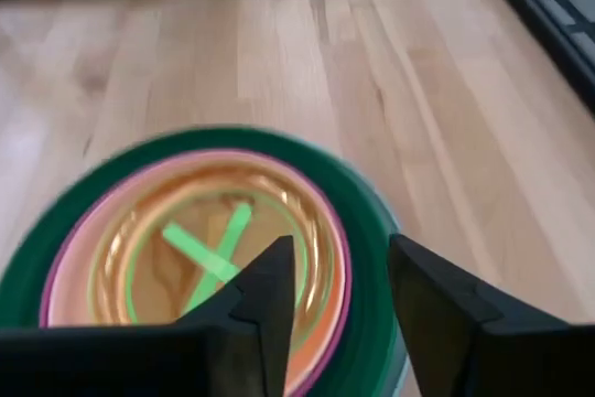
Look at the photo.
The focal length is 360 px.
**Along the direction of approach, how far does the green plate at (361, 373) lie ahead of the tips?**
6 cm

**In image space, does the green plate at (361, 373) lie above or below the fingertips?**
below

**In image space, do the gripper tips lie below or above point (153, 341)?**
above

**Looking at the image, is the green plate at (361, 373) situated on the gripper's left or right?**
right

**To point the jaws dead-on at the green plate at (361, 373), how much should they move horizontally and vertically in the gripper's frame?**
2 cm to the right, 10 cm down

